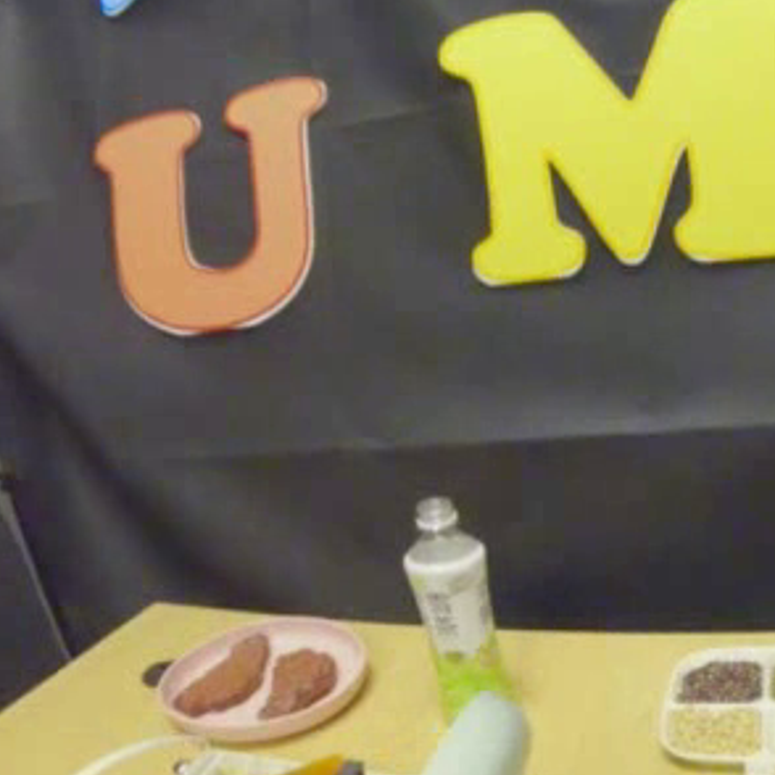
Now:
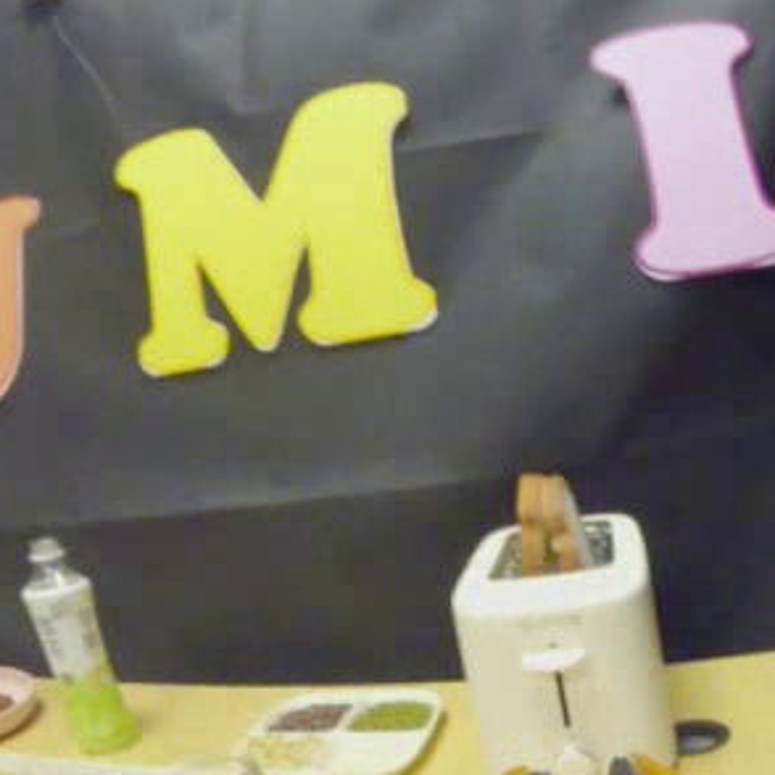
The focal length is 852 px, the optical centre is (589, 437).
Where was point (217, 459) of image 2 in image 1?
[565, 382]
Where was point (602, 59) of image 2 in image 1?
out of view
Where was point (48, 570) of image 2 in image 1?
[440, 539]
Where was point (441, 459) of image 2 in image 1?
out of view
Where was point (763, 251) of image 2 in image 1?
out of view
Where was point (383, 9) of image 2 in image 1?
out of view
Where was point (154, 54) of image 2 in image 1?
out of view
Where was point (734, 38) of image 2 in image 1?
out of view
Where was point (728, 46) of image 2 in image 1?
out of view
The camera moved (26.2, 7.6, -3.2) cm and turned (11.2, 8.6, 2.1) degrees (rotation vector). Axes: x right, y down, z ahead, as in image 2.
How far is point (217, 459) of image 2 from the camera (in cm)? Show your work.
In image 1: (565, 382)
Lens distortion: too large to triangulate
Depth by eye ≈ 82.8 cm
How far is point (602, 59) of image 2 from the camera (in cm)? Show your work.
In image 1: out of view, so can't triangulate
Depth by eye ≈ 78.4 cm
